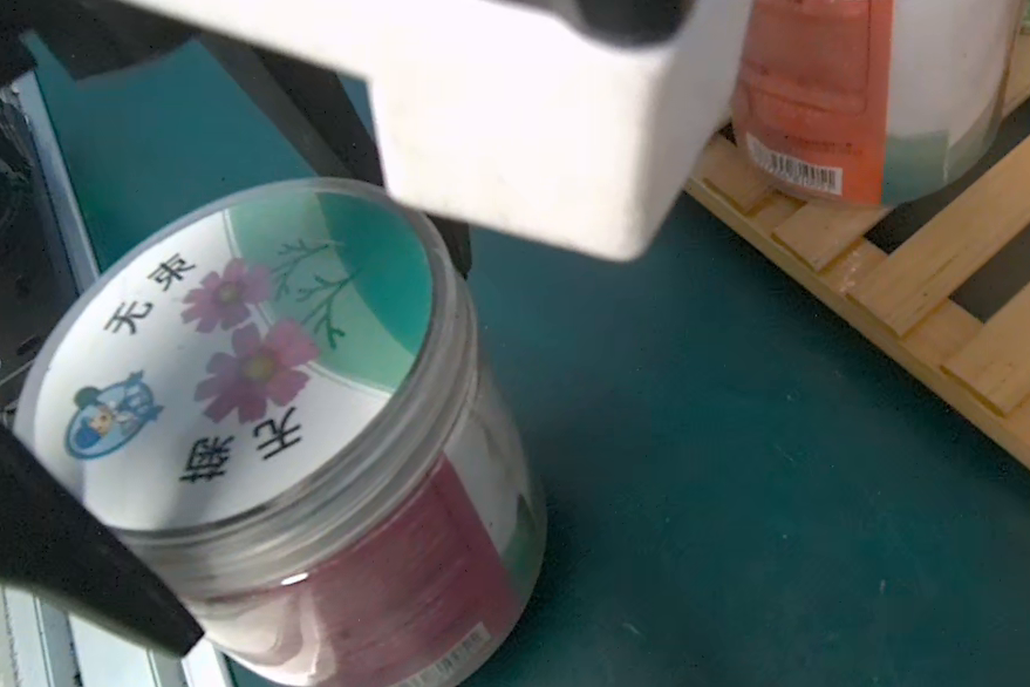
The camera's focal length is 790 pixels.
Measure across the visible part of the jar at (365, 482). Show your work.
Actual size ≈ 12.1 cm
Edges: (142, 245), (508, 633)
Size in pixels = √((508 − 142)² + (633 − 245)²) = 533 px
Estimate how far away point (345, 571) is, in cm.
15.3
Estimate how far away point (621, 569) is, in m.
0.217
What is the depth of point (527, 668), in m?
0.208
